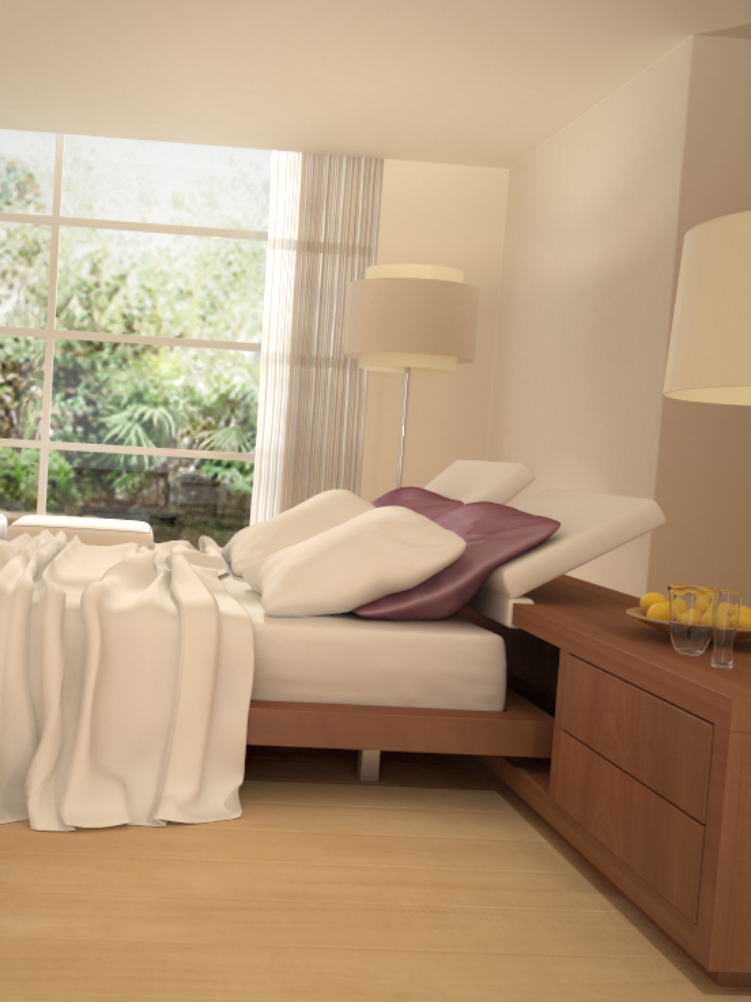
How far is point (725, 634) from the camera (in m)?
2.399
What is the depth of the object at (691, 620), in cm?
258.0
